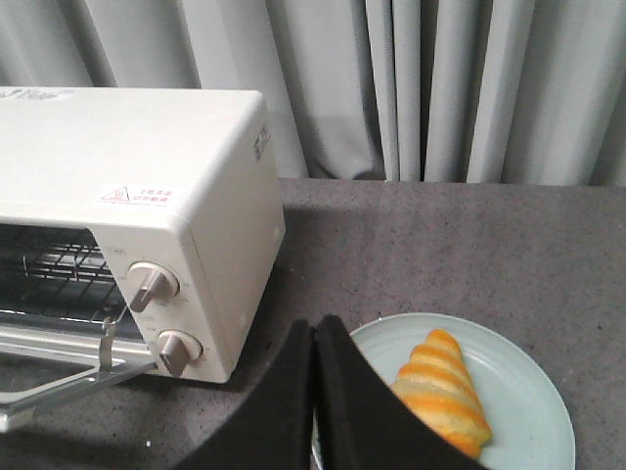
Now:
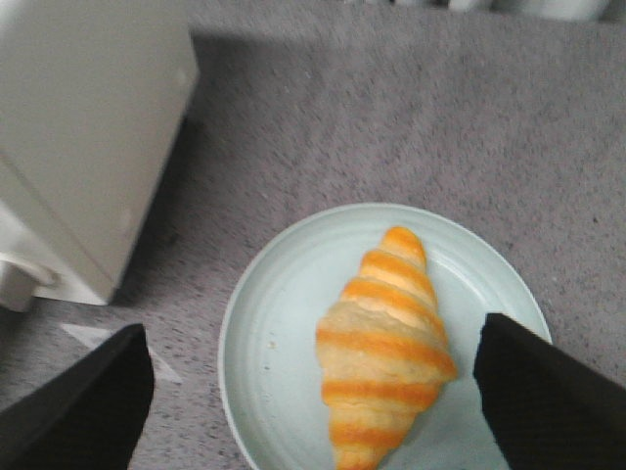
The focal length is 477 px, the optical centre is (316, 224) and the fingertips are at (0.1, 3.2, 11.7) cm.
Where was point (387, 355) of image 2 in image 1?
[433, 411]
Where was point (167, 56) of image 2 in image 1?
[268, 219]
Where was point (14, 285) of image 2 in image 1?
[178, 354]
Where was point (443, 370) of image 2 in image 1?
[478, 425]
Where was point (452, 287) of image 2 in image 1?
[486, 377]
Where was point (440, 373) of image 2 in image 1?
[476, 426]
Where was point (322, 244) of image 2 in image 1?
[379, 345]
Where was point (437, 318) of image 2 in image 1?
[471, 391]
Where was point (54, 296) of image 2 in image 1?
[192, 375]
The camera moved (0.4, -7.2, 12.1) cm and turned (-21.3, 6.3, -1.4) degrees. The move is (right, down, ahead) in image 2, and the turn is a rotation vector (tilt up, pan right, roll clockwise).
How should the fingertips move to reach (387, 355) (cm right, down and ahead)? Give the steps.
Match in image 1: (433, 411)
Lens distortion: small
Corrected for the turn = (433, 411) rotated by (21.3, -6.3, 1.4) degrees = (370, 225)
Shift in y = 225 - 355 = -130 px
Pixels from centre = 225 - 224 = 1 px
Depth = (focal length · move down - pixels from centre · move ahead) / shift = (477 · (-7.2) - 1 · 12.1) / (-130) = (-3434.4 - 12.1) / (-130) = -3446.5 / (-130) = 26.5 cm
Right of the camera = (x - centre x) · depth / focal length = (387 - 316) · 26.5 / 477 = 3.9 cm
Down from the camera = (y - centre y) · depth / focal length = (355 - 224) · 26.5 / 477 = 7.3 cm
Offset = (right, down, depth) - fingertips = (3.9, 7.3, 26.5) - (0.1, 3.2, 11.7) = (3.8, 4.1, 14.8) cm
If I closed now, would that point be between the fingertips? no
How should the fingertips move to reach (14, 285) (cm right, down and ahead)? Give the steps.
Match in image 1: (178, 354)
Lens distortion: small
Corrected for the turn = (178, 354) rotated by (21.3, -6.3, 1.4) degrees = (123, 171)
Shift in y = 171 - 285 = -114 px
Pixels from centre = 171 - 224 = -53 px
Depth = (focal length · move down - pixels from centre · move ahead) / shift = (477 · (-7.2) - (-53) · 12.1) / (-114) = (-3434.4 - (-641.3)) / (-114) = -2793.1 / (-114) = 24.5 cm
Right of the camera ≈ -15.3 cm
Down from the camera ≈ 3.1 cm
Offset = (right, down, depth) - fingertips = (-15.3, 3.1, 24.5) - (0.1, 3.2, 11.7) = (-15.4, -0.1, 12.8) cm
If I closed now, would that point be between the fingertips? no
